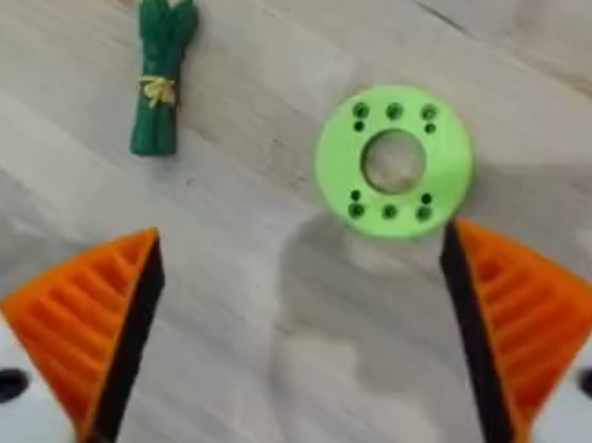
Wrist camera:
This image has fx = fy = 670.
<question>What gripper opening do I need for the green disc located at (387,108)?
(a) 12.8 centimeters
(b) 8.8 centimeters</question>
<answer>(b) 8.8 centimeters</answer>
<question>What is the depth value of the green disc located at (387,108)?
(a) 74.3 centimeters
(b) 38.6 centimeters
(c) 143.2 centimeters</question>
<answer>(b) 38.6 centimeters</answer>
